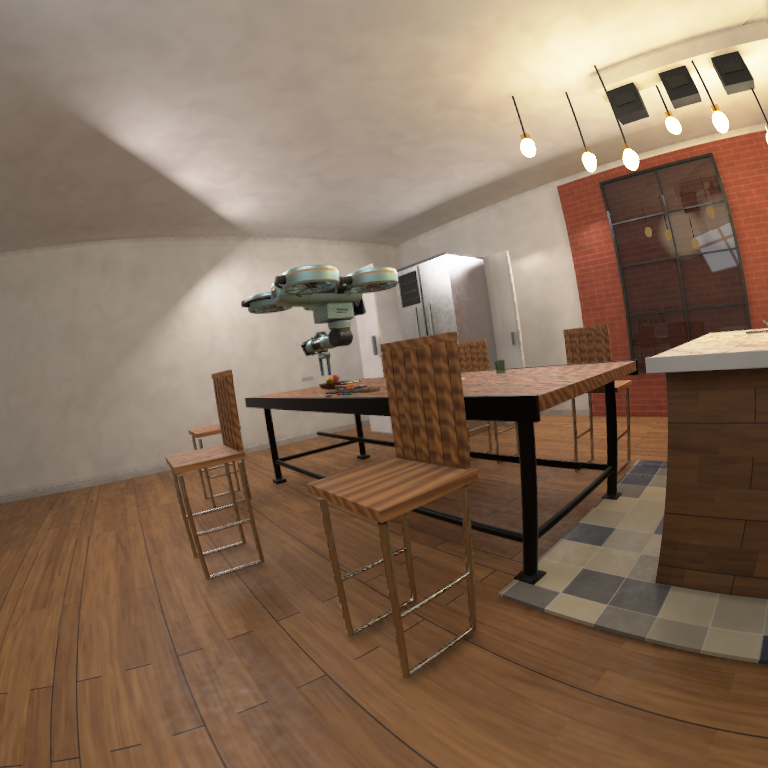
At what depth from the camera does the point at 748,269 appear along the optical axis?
2.832m

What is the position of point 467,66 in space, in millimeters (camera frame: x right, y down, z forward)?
(641, -2439, 2296)

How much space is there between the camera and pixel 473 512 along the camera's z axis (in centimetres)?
247.4

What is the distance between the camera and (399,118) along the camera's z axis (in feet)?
9.945

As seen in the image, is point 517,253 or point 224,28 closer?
point 224,28

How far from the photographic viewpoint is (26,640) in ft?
3.433

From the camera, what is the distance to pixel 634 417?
4.197 meters

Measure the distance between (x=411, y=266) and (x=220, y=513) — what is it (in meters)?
3.771

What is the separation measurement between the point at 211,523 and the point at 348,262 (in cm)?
514.2

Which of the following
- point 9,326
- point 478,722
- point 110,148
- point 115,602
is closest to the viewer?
point 478,722

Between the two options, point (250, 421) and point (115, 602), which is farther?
point (250, 421)

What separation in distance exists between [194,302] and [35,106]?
12.011 feet

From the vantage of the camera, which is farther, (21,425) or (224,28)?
(21,425)

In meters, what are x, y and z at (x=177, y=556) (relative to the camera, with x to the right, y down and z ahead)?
(-1.347, 1.125, 2.162)

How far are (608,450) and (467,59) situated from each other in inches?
116.15

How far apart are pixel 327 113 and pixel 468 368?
2.605 meters

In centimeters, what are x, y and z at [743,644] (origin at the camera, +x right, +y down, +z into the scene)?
(118.3, 85.7, 69.8)

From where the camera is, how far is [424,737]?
2.652 ft

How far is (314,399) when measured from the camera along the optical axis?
2545 millimetres

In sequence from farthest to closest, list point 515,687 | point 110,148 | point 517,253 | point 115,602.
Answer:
1. point 517,253
2. point 110,148
3. point 115,602
4. point 515,687

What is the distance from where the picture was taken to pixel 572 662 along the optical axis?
3.245 ft

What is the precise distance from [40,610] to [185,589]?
3.061 feet

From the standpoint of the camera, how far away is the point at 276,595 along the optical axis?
171.0 cm
